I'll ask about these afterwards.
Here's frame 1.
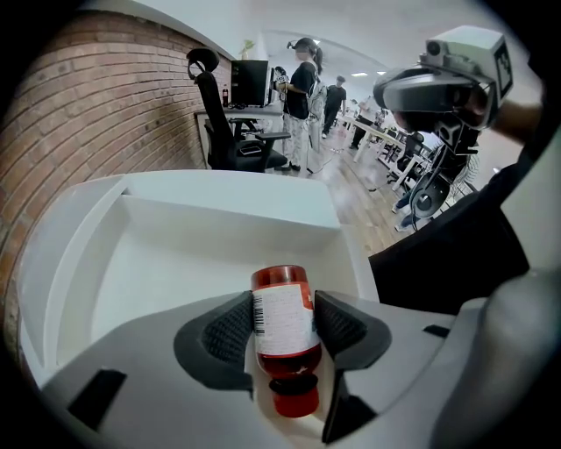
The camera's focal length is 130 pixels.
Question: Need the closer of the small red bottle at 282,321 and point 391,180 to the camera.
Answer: the small red bottle at 282,321

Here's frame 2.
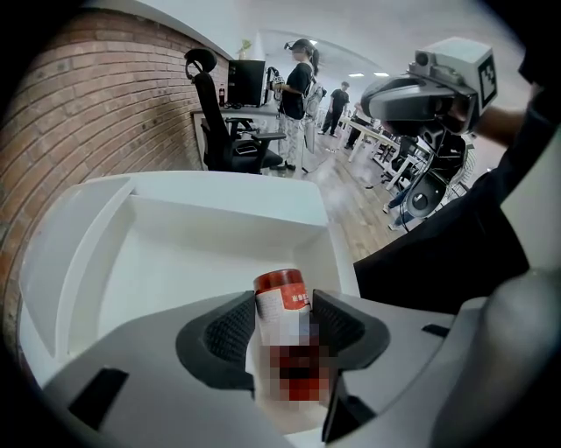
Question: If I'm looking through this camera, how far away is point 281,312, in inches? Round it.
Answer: 4 inches

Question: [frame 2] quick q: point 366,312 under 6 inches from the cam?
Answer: yep

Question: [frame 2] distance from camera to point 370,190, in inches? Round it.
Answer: 76 inches

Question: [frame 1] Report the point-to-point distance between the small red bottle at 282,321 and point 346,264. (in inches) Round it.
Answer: 3 inches

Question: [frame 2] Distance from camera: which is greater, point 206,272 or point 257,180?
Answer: point 257,180

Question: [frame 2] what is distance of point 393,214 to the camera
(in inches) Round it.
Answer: 67 inches

